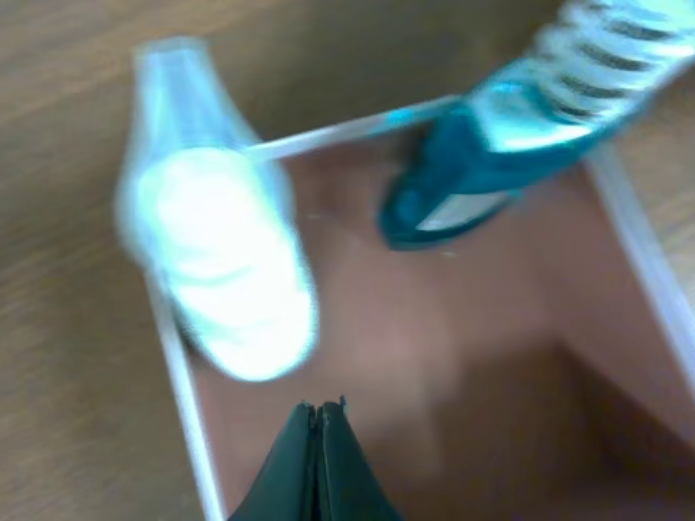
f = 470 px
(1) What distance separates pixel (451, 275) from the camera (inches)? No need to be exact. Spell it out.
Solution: Eleven inches
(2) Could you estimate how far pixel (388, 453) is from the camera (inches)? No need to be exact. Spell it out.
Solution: Ten inches
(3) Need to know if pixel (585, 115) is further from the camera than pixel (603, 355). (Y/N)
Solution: N
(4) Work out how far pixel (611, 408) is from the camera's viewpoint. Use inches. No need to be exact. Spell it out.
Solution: Ten inches
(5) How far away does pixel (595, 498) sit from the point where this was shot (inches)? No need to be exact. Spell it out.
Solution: Ten inches
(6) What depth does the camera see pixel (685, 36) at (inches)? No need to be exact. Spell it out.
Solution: Five inches
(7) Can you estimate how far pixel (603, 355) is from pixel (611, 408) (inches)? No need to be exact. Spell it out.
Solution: One inch
